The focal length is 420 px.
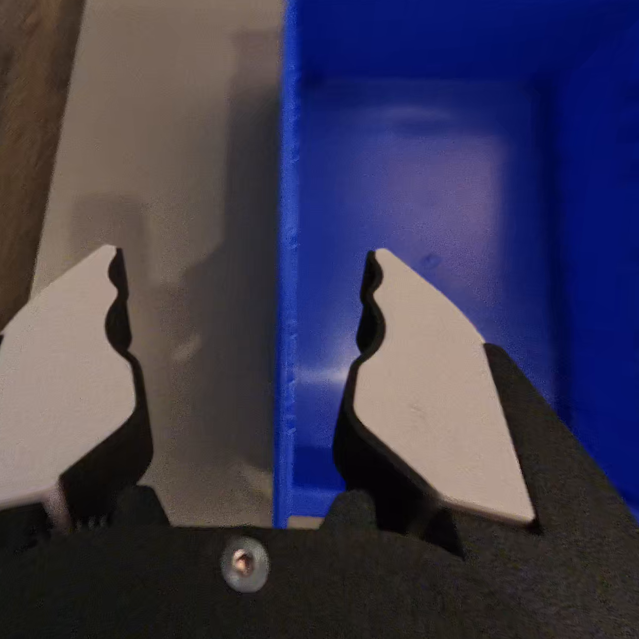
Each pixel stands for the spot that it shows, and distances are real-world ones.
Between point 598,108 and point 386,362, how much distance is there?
27.9cm

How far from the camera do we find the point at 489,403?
0.084 m

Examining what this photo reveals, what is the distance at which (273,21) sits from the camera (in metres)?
0.283

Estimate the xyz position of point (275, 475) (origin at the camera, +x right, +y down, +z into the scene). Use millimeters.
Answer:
(-23, 68, 195)

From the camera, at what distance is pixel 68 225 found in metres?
0.263

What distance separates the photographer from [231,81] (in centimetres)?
27.9

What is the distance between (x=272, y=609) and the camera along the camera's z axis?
1.95 inches

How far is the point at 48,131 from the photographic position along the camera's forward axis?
917mm

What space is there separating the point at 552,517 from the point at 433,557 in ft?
0.072

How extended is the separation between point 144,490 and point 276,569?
0.84 inches

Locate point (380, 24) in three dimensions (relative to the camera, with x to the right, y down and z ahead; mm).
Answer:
(34, -180, 242)

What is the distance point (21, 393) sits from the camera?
0.224 ft

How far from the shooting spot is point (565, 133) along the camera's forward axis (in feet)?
0.980

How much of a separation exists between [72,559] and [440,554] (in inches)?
1.74

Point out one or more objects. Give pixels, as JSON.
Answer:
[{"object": "blue bin", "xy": [290, 206]}]
